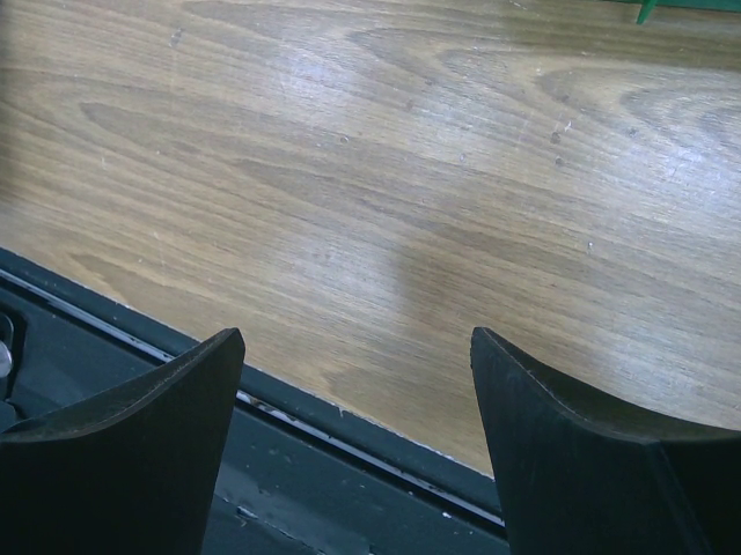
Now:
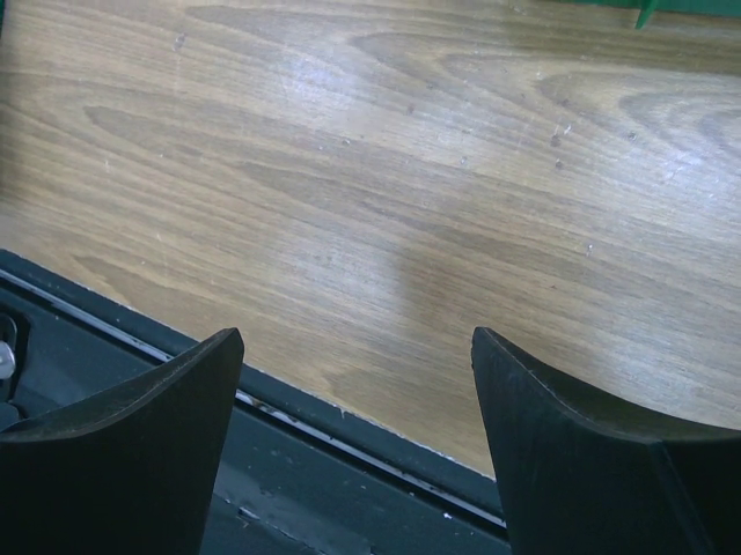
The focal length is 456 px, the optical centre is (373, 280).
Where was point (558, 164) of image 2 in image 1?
[558, 161]
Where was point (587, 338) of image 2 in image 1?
[587, 336]
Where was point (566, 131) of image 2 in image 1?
[567, 127]
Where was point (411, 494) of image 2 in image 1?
[410, 493]
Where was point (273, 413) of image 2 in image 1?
[272, 412]
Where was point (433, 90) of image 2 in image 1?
[432, 86]
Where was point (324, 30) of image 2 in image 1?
[322, 26]
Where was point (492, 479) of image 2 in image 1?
[491, 478]
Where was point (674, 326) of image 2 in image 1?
[675, 325]
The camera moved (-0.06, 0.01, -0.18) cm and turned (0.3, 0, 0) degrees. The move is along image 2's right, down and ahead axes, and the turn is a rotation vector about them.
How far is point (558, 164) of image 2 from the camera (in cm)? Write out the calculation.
Same point in image 1: (558, 161)
Lens distortion: small
With the camera's turn undone = (558, 161) rotated by (-0.3, 0, 0) degrees = (558, 164)
Parallax in x = 558 - 558 = 0 px, too small to triangulate
Depth ~ 19.9 cm
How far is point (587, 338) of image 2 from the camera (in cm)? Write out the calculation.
Same point in image 1: (587, 336)
Lens distortion: small
With the camera's turn undone = (587, 336) rotated by (-0.3, 0, 0) degrees = (587, 338)
Parallax in x = 587 - 587 = 0 px, too small to triangulate
Depth ~ 20.6 cm
